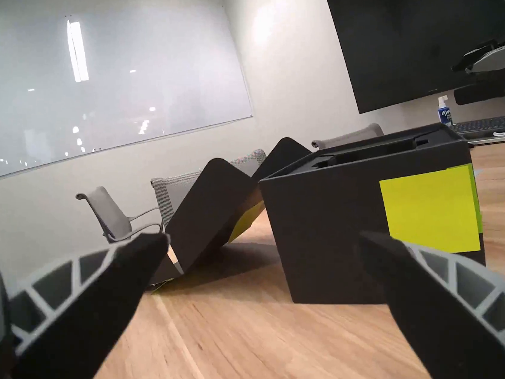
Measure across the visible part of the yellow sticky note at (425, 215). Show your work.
True size ≈ 7.6 cm
Edge pixels: (388, 223), (478, 206)
Size in pixels = √((478 - 388)² + (223 - 206)²) = 92 px
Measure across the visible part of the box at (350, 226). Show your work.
True size ≈ 20.2 cm
Edge pixels: (276, 244), (476, 197)
Size in pixels = √((476 - 276)² + (244 - 197)²) = 205 px
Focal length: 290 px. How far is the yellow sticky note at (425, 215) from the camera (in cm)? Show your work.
Depth = focal length × true size / size in pixels = 290 × 7.6 / 92 = 24.0 cm
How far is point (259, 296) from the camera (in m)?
0.381
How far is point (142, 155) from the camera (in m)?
2.457
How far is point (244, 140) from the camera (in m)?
2.910
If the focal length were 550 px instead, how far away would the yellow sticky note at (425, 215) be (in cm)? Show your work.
Depth = focal length × true size / size in pixels = 550 × 7.6 / 92 = 45.4 cm
